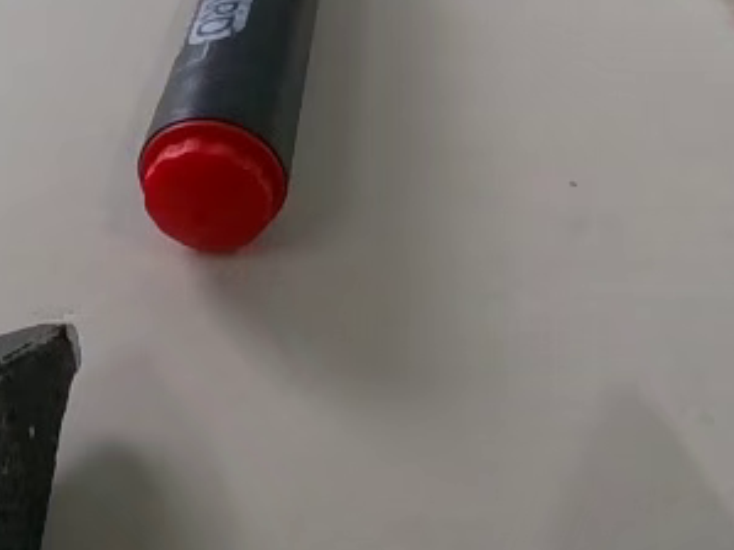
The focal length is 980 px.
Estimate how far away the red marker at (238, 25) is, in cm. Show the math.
Actual span ≈ 1.8 cm
Endpoints: (191, 18), (310, 37)
Span in pixels = sqrt((310 - 191)^2 + (37 - 18)^2) = 121 px
Depth = focal length * actual span / span in pixels = 980 * 1.8 / 121 = 14.6 cm
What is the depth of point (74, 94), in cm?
14.6
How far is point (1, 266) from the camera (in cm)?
12.0
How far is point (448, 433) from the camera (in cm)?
11.1
